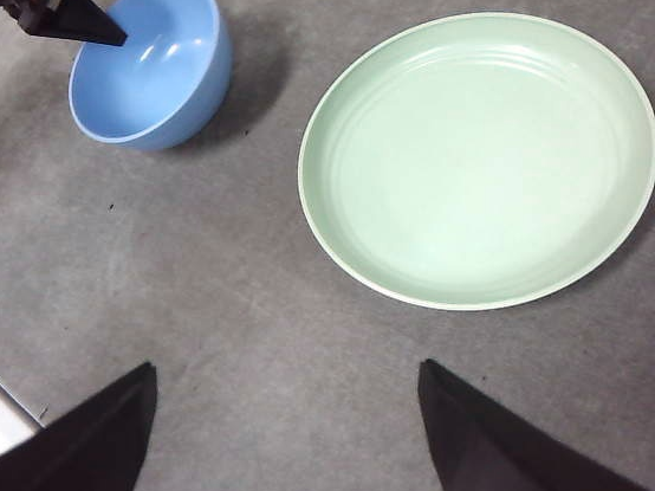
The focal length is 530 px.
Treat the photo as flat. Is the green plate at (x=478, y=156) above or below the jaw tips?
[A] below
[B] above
B
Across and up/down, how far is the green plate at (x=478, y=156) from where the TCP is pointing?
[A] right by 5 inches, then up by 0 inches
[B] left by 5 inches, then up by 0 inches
A
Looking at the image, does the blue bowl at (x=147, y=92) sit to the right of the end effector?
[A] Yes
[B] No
B
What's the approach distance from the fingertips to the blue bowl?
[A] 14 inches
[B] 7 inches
A
